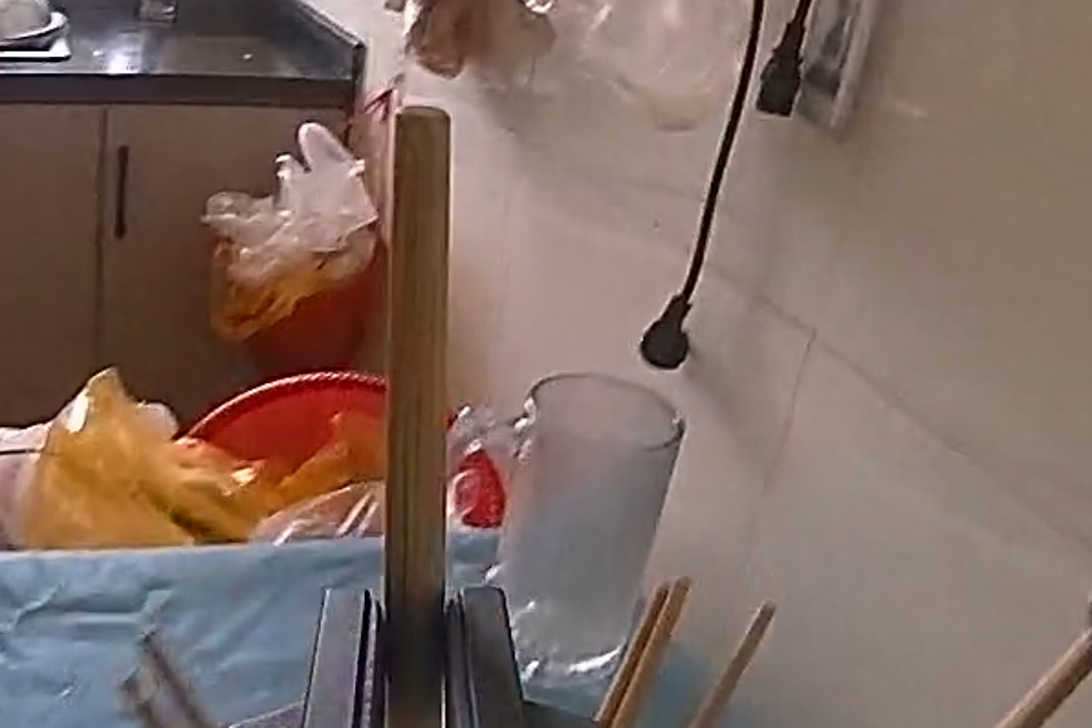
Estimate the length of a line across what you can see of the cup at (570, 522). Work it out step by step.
Actual span ≈ 7.5 cm
Opposite edges: (509, 507), (651, 544)
Span in the image = √((651 − 509)² + (544 − 507)²) = 147 px
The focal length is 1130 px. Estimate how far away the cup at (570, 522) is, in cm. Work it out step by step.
Distance = focal length × actual span ÷ span in the image = 1130 × 7.5 ÷ 147 = 57.7 cm
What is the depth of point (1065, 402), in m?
0.493
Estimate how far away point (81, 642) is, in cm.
54.9
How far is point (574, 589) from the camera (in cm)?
56.4
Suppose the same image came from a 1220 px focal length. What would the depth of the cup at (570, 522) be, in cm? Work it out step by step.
Distance = focal length × actual span ÷ span in the image = 1220 × 7.5 ÷ 147 = 62.2 cm
